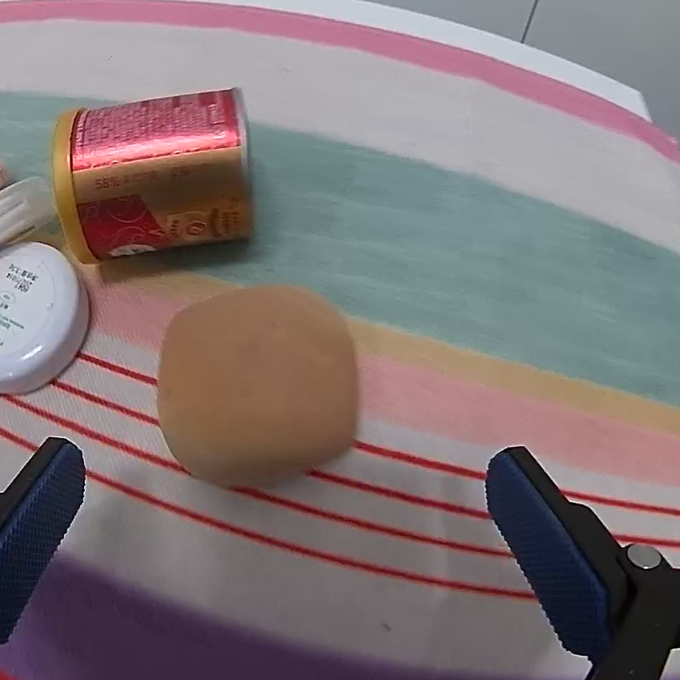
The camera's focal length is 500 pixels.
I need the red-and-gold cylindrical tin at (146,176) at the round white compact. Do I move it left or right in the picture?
Left.

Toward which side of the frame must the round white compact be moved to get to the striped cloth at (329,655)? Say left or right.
Right.

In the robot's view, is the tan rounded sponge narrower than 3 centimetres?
No.

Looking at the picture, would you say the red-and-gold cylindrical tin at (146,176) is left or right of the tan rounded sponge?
Left.

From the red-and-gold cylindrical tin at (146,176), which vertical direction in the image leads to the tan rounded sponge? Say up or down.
Down.

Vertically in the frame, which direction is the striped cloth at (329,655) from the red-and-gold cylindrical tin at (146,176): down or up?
Down.

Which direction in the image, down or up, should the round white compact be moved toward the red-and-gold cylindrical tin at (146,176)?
Up.

